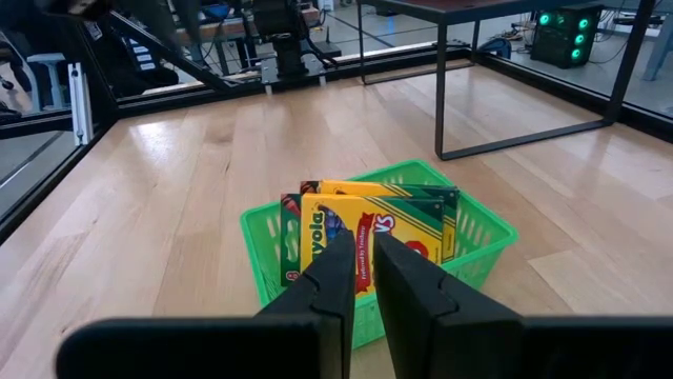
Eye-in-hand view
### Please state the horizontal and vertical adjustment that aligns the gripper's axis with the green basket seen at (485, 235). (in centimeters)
8.6 to the right, 5.0 down

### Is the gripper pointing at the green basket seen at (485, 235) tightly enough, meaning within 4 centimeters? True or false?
false

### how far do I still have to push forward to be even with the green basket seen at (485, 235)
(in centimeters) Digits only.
9.9

